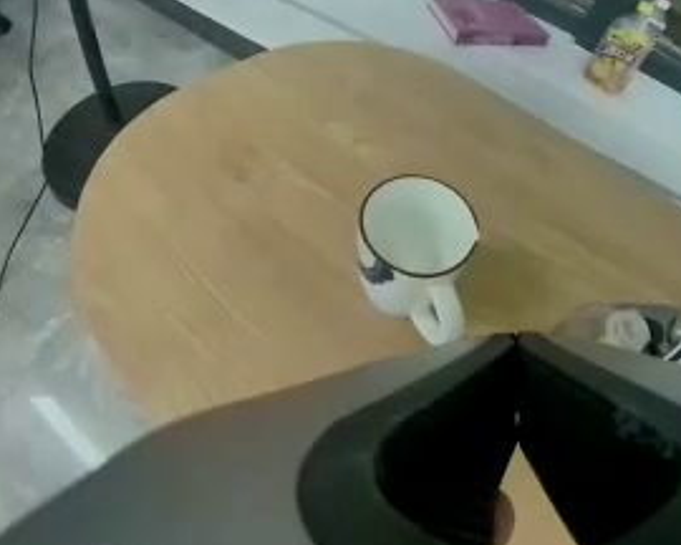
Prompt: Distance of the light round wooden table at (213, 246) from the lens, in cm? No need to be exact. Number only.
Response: 34

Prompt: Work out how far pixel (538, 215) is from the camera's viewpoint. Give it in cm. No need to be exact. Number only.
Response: 36

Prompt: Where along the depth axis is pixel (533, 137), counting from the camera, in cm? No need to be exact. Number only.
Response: 41

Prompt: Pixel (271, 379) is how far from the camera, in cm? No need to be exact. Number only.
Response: 29

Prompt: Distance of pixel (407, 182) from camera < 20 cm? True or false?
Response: false

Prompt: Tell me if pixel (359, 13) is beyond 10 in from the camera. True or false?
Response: true

